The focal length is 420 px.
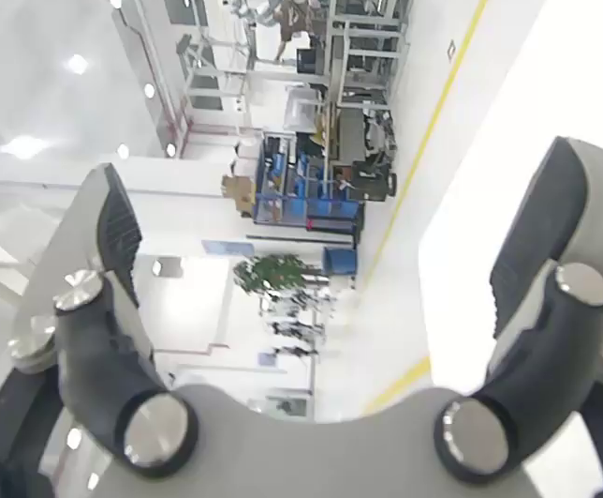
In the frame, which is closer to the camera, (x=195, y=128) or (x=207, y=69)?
(x=207, y=69)

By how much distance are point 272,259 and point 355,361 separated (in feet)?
6.002

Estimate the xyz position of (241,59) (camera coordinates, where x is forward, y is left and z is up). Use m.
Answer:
(4.829, 0.758, 2.368)

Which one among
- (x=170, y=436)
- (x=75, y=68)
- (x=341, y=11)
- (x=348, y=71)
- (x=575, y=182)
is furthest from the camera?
(x=75, y=68)

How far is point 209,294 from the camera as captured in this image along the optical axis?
7928mm

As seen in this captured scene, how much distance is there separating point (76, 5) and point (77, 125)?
71.01 inches

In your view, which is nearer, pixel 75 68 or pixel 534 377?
pixel 534 377

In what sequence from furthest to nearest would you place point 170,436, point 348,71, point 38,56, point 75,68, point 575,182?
point 75,68, point 38,56, point 348,71, point 575,182, point 170,436

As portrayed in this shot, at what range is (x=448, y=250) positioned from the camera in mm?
819

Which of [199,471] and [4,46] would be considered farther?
[4,46]

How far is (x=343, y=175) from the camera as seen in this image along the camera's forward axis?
14.747 feet

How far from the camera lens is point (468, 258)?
714mm

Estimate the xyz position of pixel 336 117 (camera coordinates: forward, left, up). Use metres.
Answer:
(4.485, -0.400, 1.495)

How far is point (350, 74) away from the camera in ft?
14.823

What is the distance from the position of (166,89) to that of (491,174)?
7.895m

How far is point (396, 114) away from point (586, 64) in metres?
4.037

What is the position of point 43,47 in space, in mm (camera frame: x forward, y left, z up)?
(5334, 3549, 2764)

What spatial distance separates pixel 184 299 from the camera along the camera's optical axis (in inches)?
314.10

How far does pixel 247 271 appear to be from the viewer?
657.7 cm

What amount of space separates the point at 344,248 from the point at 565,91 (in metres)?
5.686

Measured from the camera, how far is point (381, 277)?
463.4cm

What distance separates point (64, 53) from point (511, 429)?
7270mm

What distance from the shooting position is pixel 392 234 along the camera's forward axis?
13.695 feet
